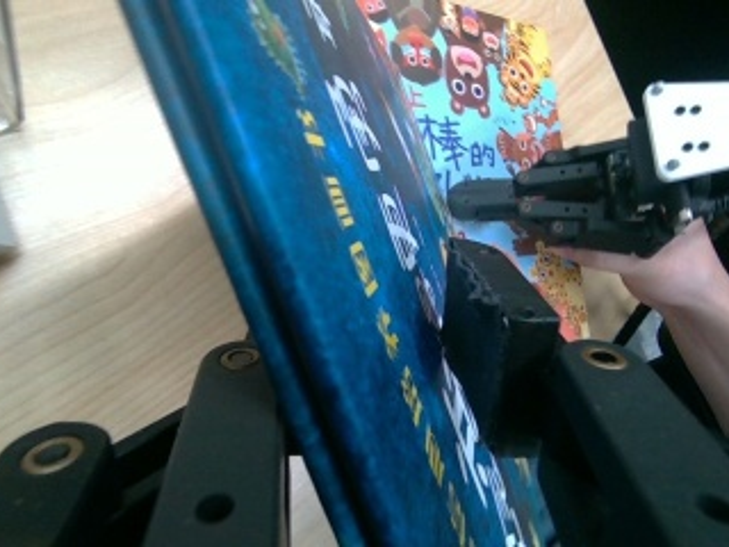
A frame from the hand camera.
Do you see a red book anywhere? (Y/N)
N

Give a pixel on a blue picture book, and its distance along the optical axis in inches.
(x=338, y=172), 4 inches

